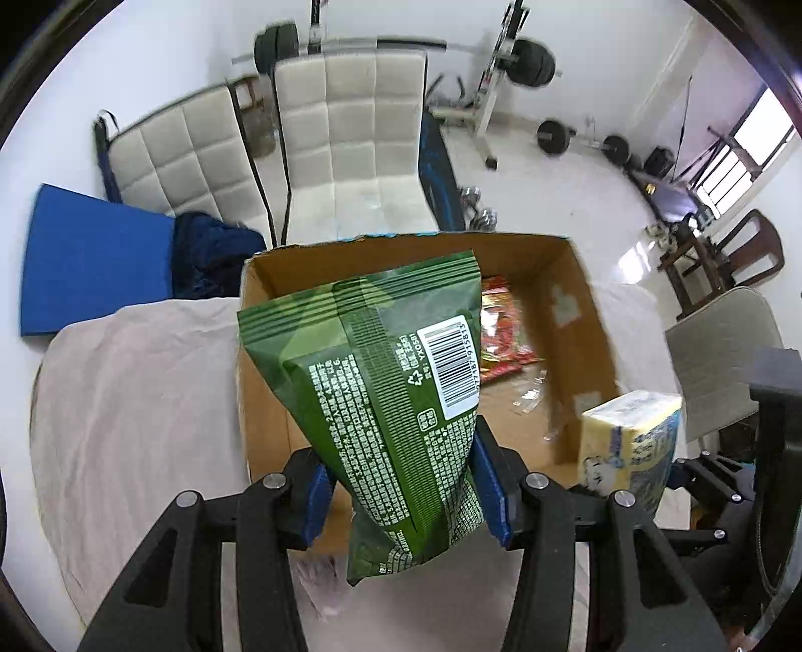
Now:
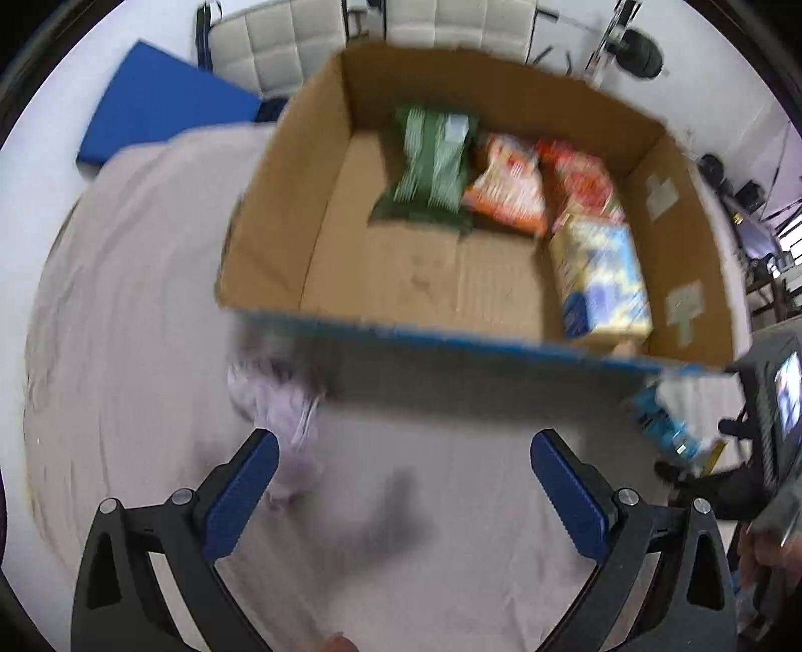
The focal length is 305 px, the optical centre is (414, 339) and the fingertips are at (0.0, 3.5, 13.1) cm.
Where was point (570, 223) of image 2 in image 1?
[487, 379]
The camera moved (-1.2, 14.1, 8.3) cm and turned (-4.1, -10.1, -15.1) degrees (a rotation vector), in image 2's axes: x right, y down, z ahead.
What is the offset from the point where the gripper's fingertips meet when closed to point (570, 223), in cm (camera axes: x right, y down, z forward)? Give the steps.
Same point in image 1: (487, 379)
Lens distortion: too large to triangulate
Estimated depth ≈ 21.0 cm
Right of the camera ≈ 12.5 cm
Down from the camera ≈ -9.4 cm
From the fingertips = (right, down, depth) - fingertips = (12.5, -9.4, 21.0) - (0.0, 3.5, 13.1) = (12.5, -12.9, 7.9) cm
Between the fingers? no
